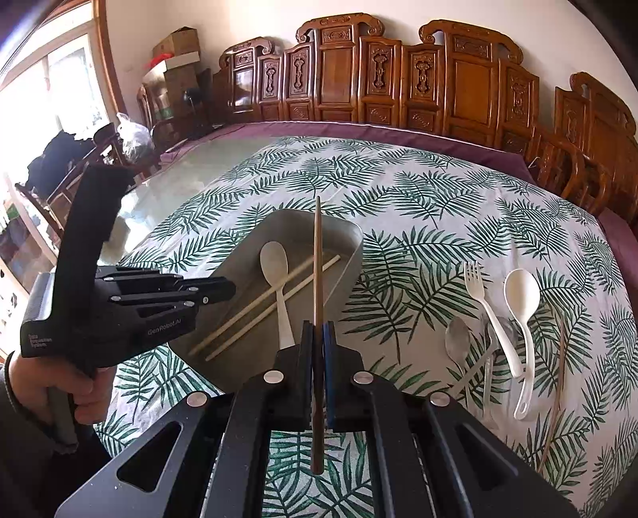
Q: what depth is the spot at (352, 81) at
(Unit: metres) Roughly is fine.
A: Around 0.99 metres.
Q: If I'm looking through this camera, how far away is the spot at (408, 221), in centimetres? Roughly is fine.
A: Around 34 centimetres.
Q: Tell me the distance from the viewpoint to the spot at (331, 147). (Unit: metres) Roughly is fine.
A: Around 0.57 metres.
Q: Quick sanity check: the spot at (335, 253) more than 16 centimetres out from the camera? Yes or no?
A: Yes.
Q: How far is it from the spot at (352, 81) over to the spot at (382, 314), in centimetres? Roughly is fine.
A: Around 127 centimetres.
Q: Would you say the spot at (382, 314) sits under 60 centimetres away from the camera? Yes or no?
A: Yes.
